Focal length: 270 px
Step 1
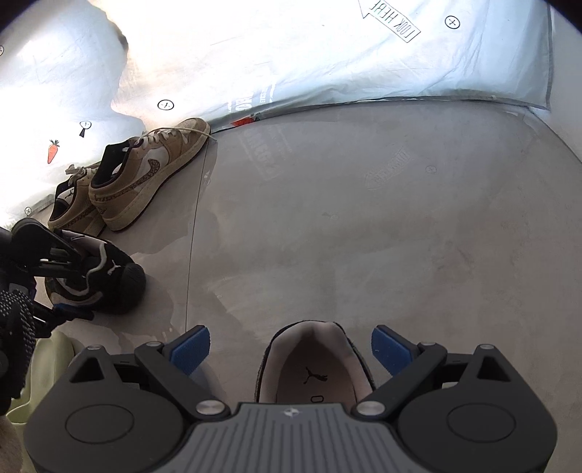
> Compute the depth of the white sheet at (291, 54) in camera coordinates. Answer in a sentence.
From the lens, the white sheet at (291, 54) is about 33.8cm away.
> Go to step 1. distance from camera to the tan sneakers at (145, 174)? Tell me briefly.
The depth at the tan sneakers at (145, 174) is 33.7cm.
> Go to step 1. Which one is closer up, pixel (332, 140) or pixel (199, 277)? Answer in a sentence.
Pixel (332, 140) and pixel (199, 277) differ in depth, and the closer of them is pixel (199, 277).
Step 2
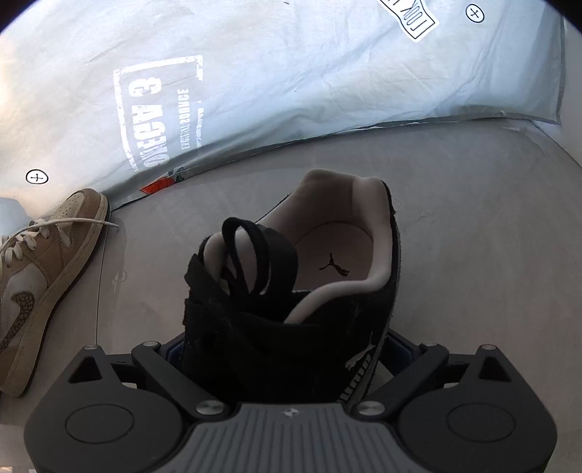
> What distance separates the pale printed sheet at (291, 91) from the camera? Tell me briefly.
The depth of the pale printed sheet at (291, 91) is 21.5cm.
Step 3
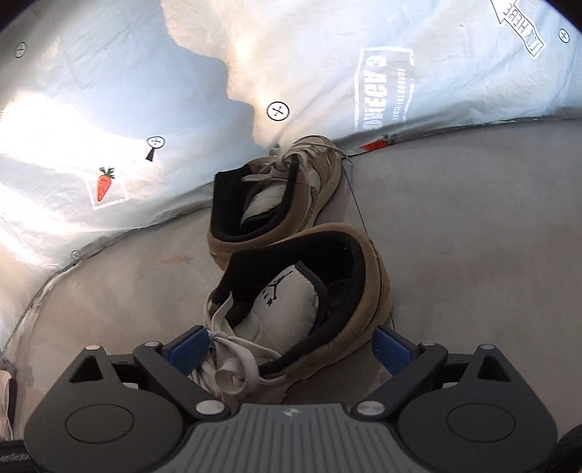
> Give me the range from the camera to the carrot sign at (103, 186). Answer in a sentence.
The distance between the lens and the carrot sign at (103, 186) is 37.2cm.
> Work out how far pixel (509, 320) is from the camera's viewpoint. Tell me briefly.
The depth at pixel (509, 320) is 16.7cm.
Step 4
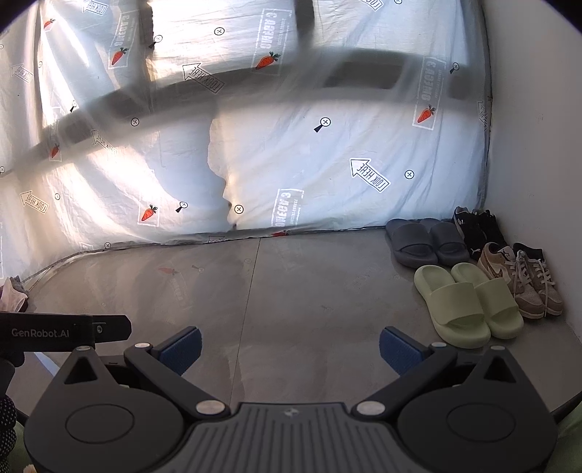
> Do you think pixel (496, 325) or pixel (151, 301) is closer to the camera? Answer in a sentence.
For pixel (496, 325) versus pixel (151, 301), closer to the camera is pixel (496, 325).
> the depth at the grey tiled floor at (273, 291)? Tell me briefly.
The depth of the grey tiled floor at (273, 291) is 60.4cm.
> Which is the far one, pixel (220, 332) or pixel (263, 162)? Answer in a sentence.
Comparing pixel (263, 162) and pixel (220, 332), the more distant object is pixel (263, 162).
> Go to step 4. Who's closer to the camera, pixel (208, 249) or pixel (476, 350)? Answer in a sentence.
Between pixel (208, 249) and pixel (476, 350), the lens is nearest to pixel (476, 350).
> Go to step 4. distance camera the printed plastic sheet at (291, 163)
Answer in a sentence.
The distance between the lens and the printed plastic sheet at (291, 163) is 72.3cm.
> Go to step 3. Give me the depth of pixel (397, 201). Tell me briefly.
The range from the camera to pixel (397, 201) is 27.8cm.
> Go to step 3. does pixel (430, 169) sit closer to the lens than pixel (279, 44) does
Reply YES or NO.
NO
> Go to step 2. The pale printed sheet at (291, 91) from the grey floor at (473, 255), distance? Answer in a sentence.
The vector from the pale printed sheet at (291, 91) to the grey floor at (473, 255) has a length of 20.7cm.
